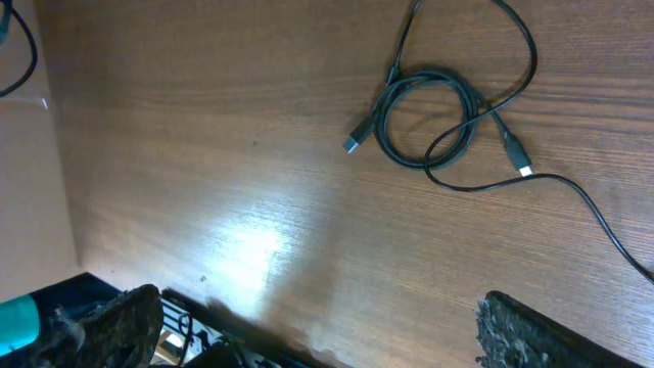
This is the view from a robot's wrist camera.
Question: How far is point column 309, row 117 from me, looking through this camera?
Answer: 36.6 cm

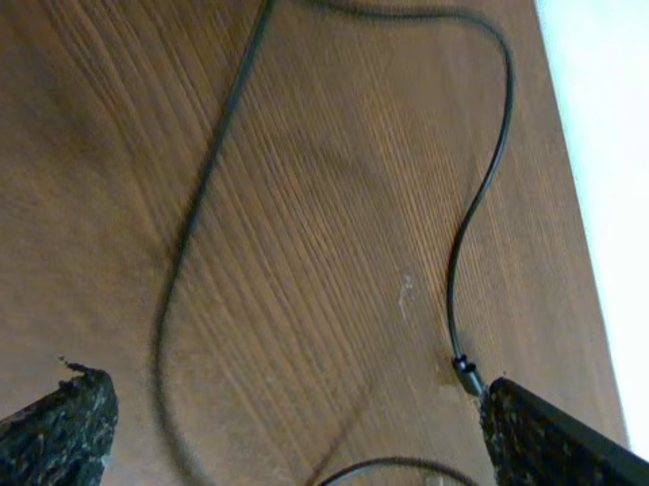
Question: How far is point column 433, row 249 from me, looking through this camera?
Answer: 22.2 cm

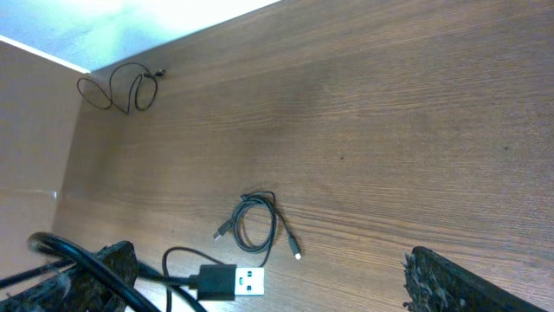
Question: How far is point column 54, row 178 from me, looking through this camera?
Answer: 88.4 cm

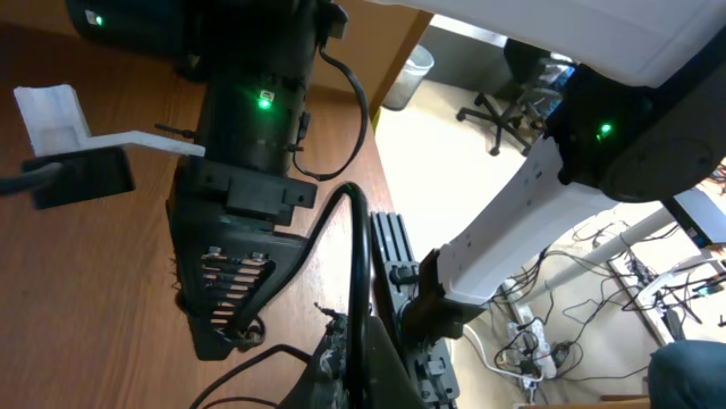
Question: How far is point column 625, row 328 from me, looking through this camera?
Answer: 192.9 cm

